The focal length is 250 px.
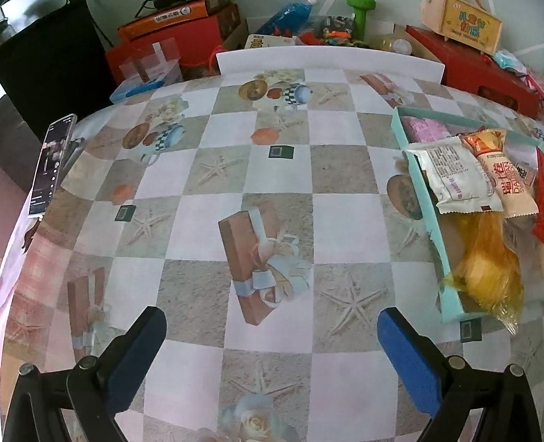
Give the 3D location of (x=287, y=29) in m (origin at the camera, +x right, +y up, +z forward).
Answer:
(0.037, 0.454, 0.469)

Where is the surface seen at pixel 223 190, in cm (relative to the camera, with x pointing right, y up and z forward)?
(-4.5, 2.8, 22.8)

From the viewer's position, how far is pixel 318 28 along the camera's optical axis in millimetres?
478

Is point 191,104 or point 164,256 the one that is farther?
point 191,104

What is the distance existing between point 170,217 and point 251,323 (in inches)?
4.84

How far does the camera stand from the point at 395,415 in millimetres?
116

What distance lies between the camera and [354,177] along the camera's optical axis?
0.224 meters

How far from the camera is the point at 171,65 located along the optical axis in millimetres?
433

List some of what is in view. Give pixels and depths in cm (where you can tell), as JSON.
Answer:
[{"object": "pink packet", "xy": [427, 130], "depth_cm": 20.7}, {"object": "phone", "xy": [52, 165]}]

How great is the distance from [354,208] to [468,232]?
0.099m

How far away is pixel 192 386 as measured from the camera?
5.60 inches

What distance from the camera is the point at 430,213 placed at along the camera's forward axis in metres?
0.170

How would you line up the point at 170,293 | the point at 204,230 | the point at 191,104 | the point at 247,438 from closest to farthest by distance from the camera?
the point at 247,438
the point at 170,293
the point at 204,230
the point at 191,104

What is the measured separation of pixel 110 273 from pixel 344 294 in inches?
8.04

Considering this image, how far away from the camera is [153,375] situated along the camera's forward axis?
0.147 metres

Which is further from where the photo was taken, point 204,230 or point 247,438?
point 204,230

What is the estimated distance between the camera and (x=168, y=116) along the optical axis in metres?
0.313

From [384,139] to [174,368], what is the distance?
29.5 centimetres
